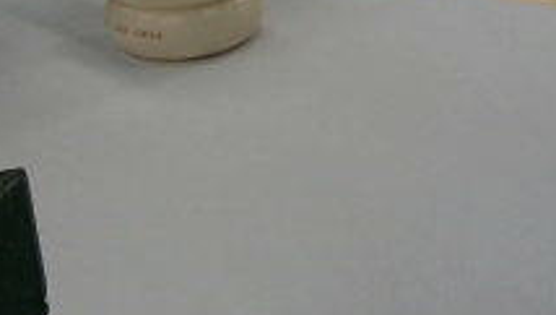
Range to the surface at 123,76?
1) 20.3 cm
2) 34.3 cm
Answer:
2
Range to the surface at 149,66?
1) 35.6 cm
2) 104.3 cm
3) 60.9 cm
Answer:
1
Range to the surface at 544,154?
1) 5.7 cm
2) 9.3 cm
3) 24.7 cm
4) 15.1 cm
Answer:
3
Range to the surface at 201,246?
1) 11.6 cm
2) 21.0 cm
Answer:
2
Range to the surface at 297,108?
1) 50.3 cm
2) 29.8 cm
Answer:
2
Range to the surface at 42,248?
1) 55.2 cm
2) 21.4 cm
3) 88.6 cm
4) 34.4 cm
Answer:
2
